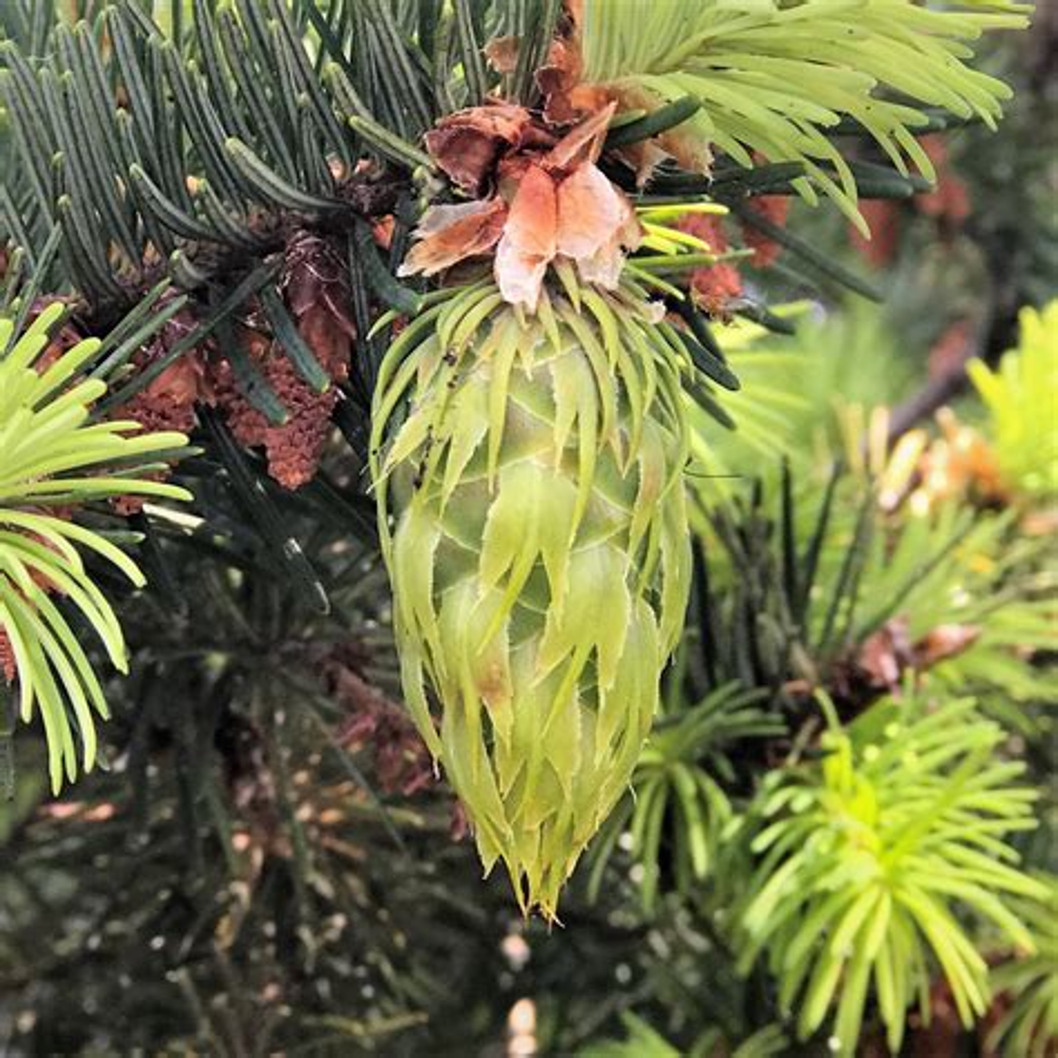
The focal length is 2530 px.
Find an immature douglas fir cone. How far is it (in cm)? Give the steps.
Pixel: (534, 516)
Endpoints: (534, 905), (541, 155)
Span in the image = √((541 - 534)² + (905 - 155)²) = 750 px
Real span ≈ 5.5 cm
Depth = focal length · real span / span in the image = 2530 · 5.5 / 750 = 18.6 cm
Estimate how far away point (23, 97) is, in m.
0.21
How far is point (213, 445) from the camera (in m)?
0.22
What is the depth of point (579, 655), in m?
0.18
